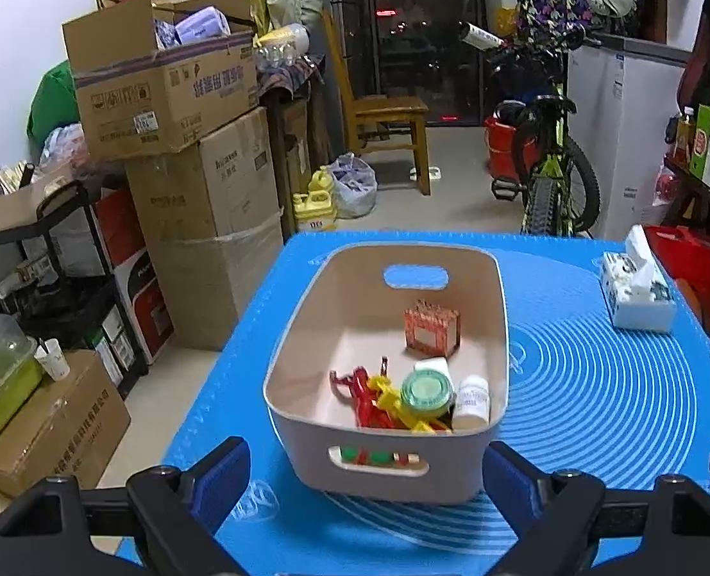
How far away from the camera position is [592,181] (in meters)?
1.55

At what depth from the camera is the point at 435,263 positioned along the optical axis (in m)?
0.59

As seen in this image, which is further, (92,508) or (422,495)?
(422,495)

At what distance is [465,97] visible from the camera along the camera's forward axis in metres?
3.23

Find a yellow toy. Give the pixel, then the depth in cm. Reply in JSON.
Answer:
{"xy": [391, 405], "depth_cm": 46.4}

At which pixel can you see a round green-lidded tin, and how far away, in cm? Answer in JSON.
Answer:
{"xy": [424, 391], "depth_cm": 44.0}

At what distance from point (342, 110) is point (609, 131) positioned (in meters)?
1.17

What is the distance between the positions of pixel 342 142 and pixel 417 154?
0.36m

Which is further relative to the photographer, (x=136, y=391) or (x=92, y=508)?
(x=136, y=391)

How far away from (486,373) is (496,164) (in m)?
2.09

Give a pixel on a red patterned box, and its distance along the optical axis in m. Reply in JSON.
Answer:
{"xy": [431, 331], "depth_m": 0.560}

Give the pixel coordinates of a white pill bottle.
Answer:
[471, 402]

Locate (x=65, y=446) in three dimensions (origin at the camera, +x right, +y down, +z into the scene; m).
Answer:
(-0.644, 0.333, 0.877)

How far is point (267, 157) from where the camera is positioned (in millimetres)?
1404

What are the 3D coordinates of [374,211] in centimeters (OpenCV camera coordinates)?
(8.5, -34.8, 214.9)

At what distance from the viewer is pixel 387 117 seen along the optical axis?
2111mm

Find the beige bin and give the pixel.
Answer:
[388,364]

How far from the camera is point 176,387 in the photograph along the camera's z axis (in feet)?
4.12

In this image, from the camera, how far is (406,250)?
591mm

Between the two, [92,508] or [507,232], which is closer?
[92,508]

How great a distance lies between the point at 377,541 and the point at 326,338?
0.828 feet

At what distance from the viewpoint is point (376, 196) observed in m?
2.31
